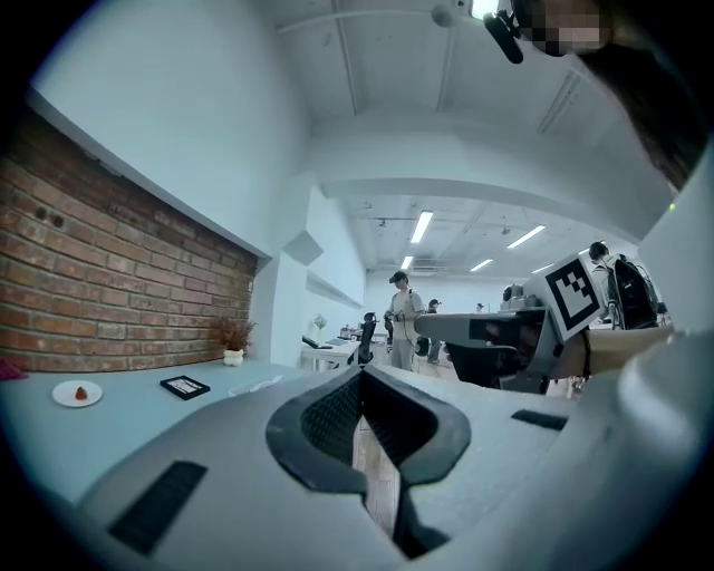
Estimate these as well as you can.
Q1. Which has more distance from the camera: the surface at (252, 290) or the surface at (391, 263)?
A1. The surface at (391, 263).

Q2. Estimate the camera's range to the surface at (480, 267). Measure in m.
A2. Approx. 4.65 meters.

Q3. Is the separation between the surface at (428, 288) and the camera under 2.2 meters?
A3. No.

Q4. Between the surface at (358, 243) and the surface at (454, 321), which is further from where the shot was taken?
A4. The surface at (358, 243).

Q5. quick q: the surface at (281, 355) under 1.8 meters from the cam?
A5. Yes.

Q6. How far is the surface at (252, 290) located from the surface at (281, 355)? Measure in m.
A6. Approx. 0.49 meters.

